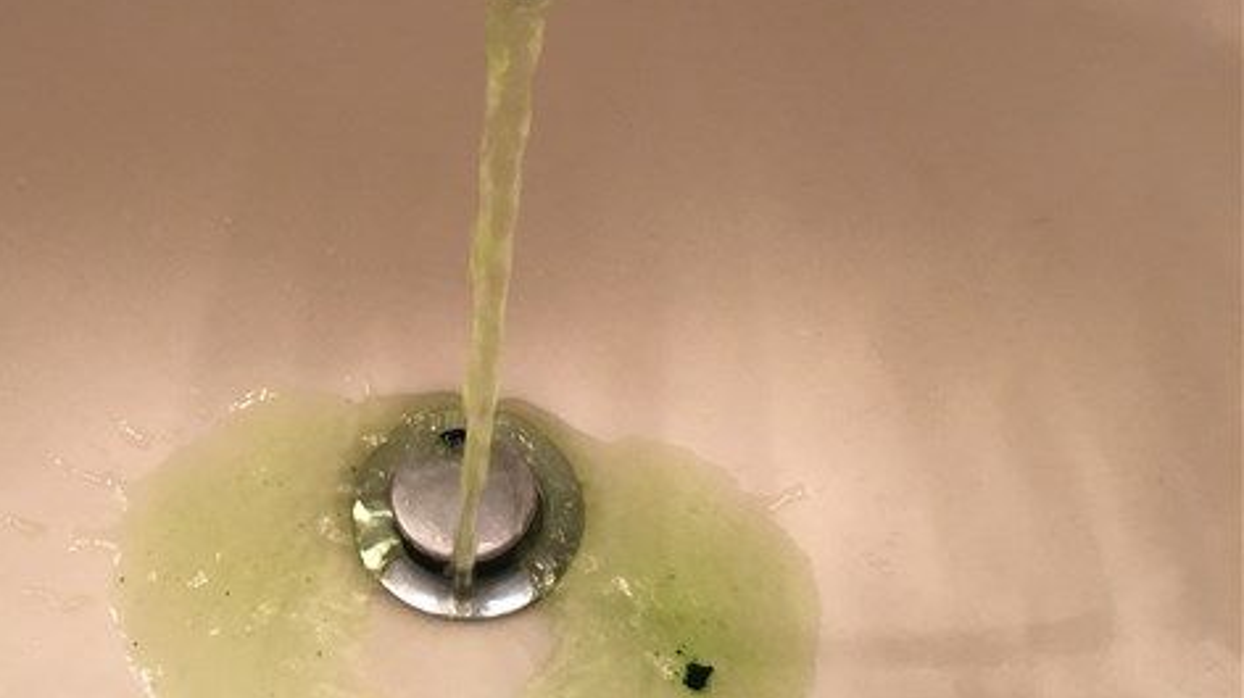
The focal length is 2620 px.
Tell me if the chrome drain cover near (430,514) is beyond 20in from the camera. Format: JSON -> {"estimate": true}
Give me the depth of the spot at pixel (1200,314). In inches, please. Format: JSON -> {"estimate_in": 23.4}
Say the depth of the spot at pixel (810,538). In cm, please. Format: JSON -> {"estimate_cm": 62.4}
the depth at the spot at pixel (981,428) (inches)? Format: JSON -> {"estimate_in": 24.4}
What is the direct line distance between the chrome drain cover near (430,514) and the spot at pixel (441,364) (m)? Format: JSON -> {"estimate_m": 0.046}
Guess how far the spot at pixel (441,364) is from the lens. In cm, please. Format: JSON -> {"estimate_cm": 65.7}
